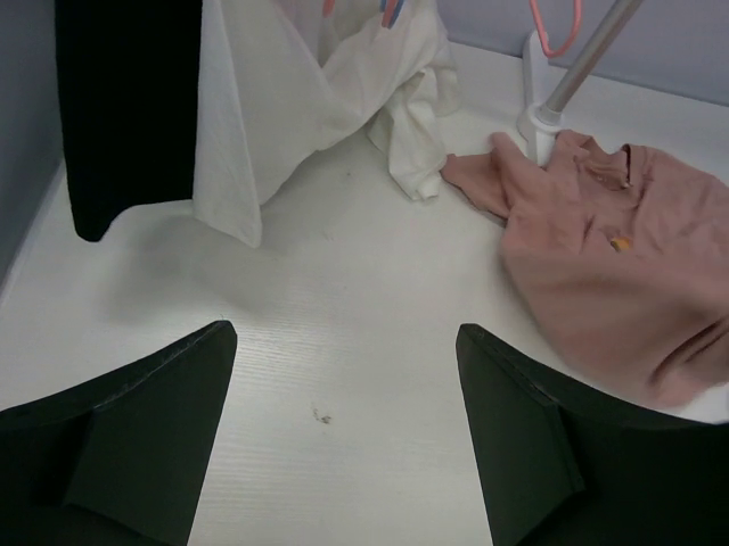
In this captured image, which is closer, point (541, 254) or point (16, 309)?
point (16, 309)

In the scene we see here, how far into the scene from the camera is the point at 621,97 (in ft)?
2.224

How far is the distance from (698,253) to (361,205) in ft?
1.428

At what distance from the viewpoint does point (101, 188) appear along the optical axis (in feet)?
0.996

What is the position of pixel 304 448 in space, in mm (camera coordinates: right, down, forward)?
(-47, 144, 379)

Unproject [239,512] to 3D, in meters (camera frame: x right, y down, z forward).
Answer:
(-0.095, 0.184, 0.350)

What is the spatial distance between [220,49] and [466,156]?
36.9cm

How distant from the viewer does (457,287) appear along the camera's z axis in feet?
1.563

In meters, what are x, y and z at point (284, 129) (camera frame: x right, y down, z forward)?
(-0.059, -0.118, 0.347)

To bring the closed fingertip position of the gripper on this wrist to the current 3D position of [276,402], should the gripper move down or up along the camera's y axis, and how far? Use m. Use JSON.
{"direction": "down", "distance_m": 0.091}

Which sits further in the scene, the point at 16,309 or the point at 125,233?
the point at 125,233

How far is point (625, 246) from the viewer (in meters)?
0.536

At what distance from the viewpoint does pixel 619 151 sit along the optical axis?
601mm

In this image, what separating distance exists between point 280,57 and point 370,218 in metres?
0.232

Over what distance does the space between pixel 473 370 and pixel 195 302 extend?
0.343 m

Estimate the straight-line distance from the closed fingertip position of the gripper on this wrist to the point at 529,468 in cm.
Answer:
7.6

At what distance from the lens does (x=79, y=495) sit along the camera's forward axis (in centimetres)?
6.9

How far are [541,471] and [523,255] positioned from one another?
1.380ft

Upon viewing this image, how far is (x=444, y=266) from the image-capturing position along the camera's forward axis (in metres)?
0.484

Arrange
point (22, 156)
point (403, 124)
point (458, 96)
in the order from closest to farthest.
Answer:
point (22, 156) < point (403, 124) < point (458, 96)

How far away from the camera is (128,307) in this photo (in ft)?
1.316

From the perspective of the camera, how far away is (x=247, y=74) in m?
0.271

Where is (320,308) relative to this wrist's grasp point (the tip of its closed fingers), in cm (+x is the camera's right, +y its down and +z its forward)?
(-3.3, 1.1, 28.7)

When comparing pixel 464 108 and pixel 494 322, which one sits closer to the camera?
pixel 494 322

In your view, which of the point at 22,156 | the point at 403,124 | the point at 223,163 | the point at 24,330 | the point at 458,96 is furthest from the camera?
the point at 458,96

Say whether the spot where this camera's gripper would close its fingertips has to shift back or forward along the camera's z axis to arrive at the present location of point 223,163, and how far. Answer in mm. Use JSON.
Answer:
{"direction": "forward", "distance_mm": 148}

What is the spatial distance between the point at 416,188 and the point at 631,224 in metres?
0.283
